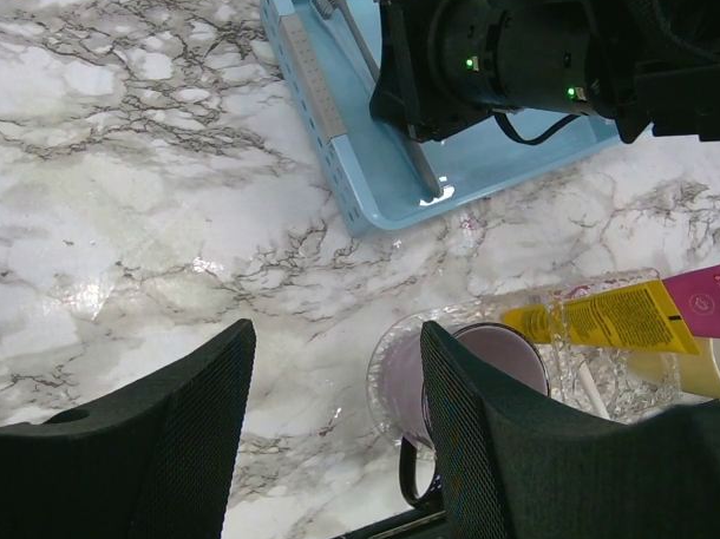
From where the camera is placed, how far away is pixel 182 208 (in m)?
0.326

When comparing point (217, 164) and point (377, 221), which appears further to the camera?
point (217, 164)

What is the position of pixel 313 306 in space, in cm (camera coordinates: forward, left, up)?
(34.5, 3.5, -2.7)

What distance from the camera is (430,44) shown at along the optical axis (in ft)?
0.823

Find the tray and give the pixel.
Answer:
[384, 202]

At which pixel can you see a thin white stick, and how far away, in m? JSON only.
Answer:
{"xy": [586, 386], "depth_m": 0.402}

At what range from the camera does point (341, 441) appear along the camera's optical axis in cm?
33.8

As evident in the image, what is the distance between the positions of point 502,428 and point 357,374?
0.288 metres

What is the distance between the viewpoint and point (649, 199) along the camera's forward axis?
0.455 metres

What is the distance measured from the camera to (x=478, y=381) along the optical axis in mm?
93

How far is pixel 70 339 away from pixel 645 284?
0.347 m

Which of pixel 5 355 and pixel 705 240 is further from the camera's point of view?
pixel 705 240

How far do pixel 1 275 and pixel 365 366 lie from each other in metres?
0.249

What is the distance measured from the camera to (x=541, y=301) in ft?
1.322

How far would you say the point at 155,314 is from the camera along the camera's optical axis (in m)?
0.312

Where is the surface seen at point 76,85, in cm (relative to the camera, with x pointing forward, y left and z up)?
(31.6, 19.6, 12.7)

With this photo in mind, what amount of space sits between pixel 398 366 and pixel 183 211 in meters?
0.185

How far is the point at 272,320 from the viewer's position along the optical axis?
33.4cm

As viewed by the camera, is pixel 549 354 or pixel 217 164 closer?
pixel 217 164
